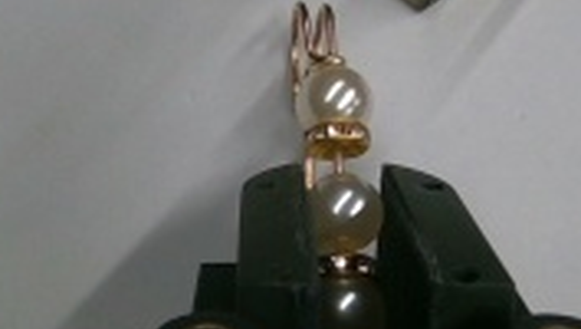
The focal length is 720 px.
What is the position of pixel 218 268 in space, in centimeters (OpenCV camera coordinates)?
(-0.9, 1.3, 8.9)

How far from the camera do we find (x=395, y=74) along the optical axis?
5.24 inches

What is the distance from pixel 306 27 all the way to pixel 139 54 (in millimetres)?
30

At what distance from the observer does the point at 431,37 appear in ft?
0.449

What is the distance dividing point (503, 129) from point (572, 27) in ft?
0.092

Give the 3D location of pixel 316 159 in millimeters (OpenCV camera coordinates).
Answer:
(4, -1, 105)

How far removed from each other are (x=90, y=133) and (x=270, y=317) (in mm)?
58

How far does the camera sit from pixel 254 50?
0.129 m

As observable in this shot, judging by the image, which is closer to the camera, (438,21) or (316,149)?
(316,149)

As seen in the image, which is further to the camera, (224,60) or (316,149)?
(224,60)

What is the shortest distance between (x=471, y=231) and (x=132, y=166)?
60 millimetres

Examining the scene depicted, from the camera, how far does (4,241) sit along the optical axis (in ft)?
0.369

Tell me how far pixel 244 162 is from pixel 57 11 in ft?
0.140

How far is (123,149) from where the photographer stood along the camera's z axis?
12.0 centimetres

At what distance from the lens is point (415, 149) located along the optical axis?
12.9 cm

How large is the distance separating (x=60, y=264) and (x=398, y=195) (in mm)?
56

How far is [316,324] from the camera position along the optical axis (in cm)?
7.7

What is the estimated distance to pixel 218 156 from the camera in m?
0.122

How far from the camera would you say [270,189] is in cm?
9.5

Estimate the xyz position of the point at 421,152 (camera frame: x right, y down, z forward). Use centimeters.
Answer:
(2.4, -0.2, 12.9)
